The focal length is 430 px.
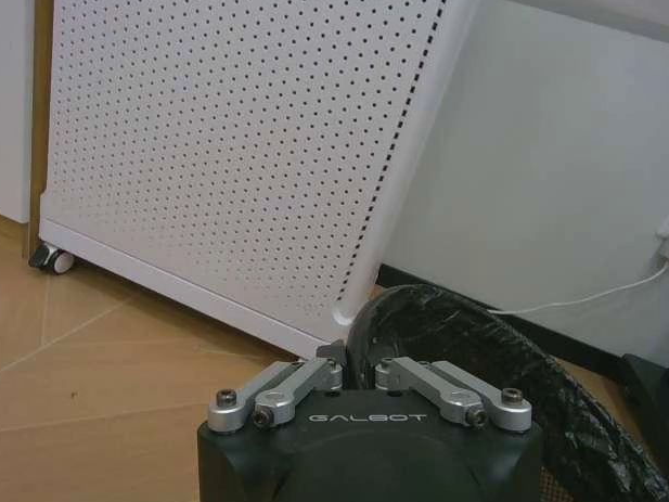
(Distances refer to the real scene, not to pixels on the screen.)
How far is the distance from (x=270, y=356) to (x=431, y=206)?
53.7cm

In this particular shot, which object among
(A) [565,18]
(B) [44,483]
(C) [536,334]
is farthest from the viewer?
(C) [536,334]

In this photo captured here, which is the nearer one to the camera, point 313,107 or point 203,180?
point 313,107

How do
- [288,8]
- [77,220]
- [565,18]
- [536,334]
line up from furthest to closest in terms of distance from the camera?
[536,334] > [565,18] > [77,220] > [288,8]

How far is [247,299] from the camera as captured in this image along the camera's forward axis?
2.110 ft

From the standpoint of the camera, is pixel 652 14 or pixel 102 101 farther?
pixel 652 14

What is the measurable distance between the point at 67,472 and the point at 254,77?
1.637 feet

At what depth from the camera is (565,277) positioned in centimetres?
98.6

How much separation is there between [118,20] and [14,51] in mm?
187

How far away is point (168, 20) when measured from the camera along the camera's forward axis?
1.816 feet

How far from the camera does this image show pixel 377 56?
49.6 centimetres

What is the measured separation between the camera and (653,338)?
0.972 metres

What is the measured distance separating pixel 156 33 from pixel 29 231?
42.0 cm

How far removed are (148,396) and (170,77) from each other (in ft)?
1.412

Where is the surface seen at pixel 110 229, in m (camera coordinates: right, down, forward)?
(-0.359, -0.035, 0.680)

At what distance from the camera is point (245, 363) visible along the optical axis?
0.684 m

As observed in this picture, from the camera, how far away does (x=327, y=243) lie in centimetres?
58.1

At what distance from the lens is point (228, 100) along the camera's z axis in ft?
1.842

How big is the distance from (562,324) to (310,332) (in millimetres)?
704

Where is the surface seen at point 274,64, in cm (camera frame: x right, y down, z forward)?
(-7.4, -23.1, 53.1)

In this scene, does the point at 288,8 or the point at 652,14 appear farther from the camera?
the point at 652,14

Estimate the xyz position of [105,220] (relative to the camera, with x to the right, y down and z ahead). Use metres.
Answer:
(-0.365, -0.048, 0.678)

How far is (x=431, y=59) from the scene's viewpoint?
1.610 ft
